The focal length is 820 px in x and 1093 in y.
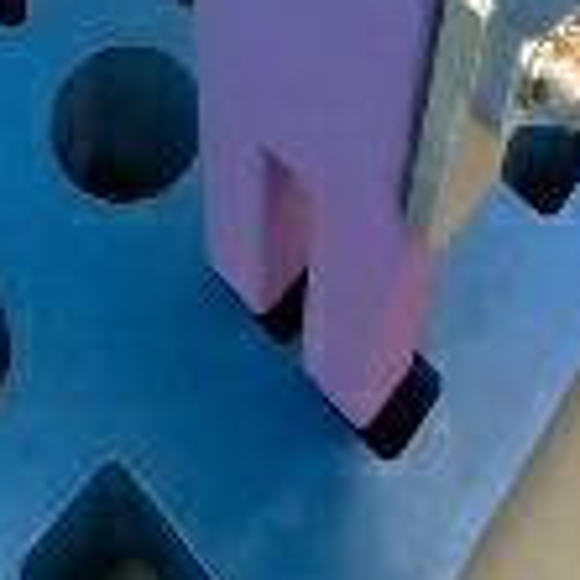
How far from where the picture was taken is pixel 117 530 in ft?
0.692

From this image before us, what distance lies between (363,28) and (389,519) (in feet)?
0.298

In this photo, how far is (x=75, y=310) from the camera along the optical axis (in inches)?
7.83

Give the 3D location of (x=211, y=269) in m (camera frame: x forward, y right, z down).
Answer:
(0.207, -0.020, -0.004)

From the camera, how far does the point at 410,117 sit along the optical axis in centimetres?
12.9

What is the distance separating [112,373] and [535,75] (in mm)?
116

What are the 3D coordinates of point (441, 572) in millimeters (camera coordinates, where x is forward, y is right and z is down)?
(181, 33, 46)

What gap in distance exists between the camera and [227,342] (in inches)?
7.84

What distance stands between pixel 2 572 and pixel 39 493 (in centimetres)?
1.4

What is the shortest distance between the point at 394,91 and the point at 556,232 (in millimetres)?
107

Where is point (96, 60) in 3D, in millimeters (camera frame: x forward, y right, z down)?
(235, -56, -50)

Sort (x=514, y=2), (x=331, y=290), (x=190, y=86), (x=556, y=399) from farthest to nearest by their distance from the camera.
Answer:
(x=190, y=86), (x=556, y=399), (x=331, y=290), (x=514, y=2)

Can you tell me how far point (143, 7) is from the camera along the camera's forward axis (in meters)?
0.241

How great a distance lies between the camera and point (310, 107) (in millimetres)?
146

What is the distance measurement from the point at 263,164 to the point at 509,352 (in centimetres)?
7.5

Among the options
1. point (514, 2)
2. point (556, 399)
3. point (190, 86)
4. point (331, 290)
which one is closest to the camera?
point (514, 2)

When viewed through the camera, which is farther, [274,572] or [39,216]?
[39,216]

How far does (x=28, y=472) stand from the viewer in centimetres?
18.2

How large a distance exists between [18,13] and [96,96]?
56 mm

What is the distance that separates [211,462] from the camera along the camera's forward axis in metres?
0.187

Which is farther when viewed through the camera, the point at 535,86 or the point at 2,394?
the point at 2,394

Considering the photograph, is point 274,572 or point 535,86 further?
point 274,572

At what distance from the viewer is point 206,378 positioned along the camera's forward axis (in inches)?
7.66
